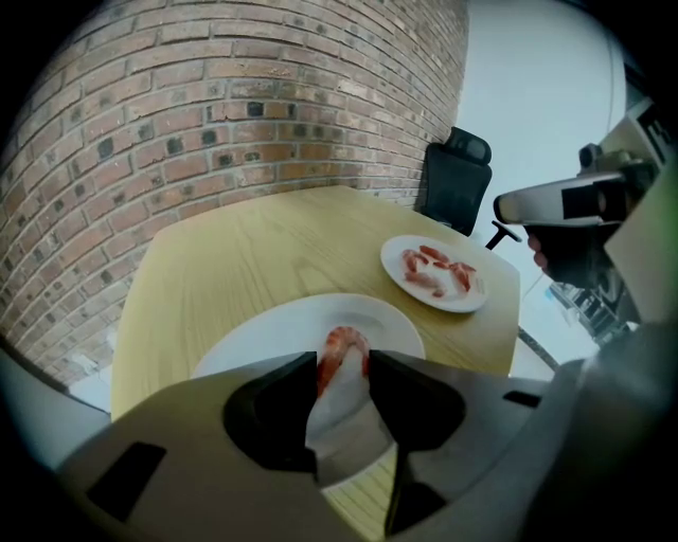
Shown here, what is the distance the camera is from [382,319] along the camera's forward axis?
0.131 meters

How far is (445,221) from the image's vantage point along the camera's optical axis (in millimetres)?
618

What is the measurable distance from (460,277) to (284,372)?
0.755 feet

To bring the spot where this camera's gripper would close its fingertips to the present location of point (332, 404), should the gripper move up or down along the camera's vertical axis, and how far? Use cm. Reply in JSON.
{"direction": "down", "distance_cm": 4.9}

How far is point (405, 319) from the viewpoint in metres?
0.127

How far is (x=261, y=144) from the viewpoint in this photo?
0.335 metres

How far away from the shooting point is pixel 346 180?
0.588 meters

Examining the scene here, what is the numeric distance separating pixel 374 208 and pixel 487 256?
11.05 inches

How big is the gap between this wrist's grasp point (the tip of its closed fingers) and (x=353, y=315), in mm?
29

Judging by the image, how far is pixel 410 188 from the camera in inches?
35.33

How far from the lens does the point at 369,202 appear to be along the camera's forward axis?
0.412m

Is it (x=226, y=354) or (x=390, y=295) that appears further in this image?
(x=390, y=295)

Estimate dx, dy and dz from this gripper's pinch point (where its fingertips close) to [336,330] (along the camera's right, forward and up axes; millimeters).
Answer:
(-12, 15, 6)

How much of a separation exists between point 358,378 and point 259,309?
0.109m

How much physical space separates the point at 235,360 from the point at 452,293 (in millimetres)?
231

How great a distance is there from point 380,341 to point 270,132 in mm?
532

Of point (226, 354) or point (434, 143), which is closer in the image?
point (226, 354)

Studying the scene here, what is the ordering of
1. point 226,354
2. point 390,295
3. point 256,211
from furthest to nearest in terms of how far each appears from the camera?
point 256,211, point 390,295, point 226,354

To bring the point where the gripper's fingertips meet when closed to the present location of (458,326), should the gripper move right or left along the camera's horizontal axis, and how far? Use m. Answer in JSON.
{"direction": "right", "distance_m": 0.113}

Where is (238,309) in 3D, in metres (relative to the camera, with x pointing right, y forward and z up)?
(-0.101, 0.140, -0.037)

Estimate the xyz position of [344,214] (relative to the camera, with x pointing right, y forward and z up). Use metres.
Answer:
(0.007, 0.333, 0.126)

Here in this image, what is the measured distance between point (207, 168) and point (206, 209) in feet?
0.351

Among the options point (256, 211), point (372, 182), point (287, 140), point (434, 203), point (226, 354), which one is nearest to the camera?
point (226, 354)

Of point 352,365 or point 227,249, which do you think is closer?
point 352,365

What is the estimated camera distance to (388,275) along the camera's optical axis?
0.633 ft

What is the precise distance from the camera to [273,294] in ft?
0.519

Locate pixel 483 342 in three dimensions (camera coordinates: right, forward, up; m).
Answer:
(0.146, 0.124, -0.072)
